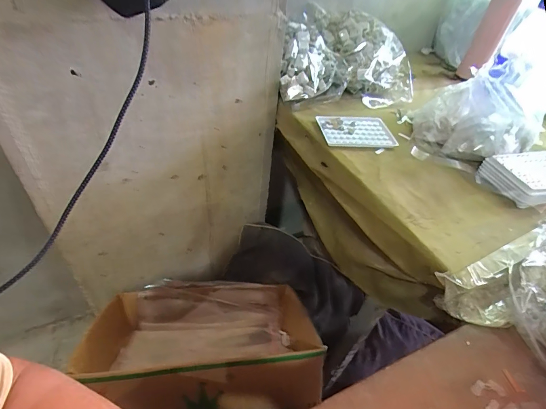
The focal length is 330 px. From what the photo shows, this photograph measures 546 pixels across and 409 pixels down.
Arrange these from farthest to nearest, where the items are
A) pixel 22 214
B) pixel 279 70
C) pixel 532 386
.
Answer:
pixel 22 214 > pixel 279 70 > pixel 532 386

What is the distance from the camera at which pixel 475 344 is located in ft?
1.173

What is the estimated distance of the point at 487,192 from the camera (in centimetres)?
50.6

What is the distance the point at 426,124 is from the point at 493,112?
0.341ft

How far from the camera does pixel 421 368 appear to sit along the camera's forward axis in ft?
1.074

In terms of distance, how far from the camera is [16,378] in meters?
0.263

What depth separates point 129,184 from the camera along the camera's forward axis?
2.009 feet

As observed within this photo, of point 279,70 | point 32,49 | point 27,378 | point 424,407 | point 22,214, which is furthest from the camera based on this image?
point 22,214

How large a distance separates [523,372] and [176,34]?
59.6cm

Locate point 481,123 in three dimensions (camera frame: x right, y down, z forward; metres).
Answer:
(0.354, -0.136, 0.557)

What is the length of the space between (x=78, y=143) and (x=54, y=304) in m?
0.715

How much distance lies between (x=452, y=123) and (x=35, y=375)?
69.5 cm

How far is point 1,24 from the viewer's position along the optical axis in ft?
1.306

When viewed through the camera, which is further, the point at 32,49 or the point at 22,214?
the point at 22,214

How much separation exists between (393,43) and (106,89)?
570mm

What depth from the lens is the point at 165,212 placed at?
684 mm

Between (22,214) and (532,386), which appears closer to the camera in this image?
(532,386)

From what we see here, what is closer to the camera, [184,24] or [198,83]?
[184,24]

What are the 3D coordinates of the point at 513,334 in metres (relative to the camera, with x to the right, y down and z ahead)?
(0.280, 0.152, 0.373)

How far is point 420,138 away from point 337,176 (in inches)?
7.90

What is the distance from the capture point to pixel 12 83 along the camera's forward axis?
0.440 m

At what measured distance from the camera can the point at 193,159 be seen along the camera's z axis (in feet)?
2.060

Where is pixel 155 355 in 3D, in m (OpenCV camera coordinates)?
(-0.268, 0.345, 0.735)
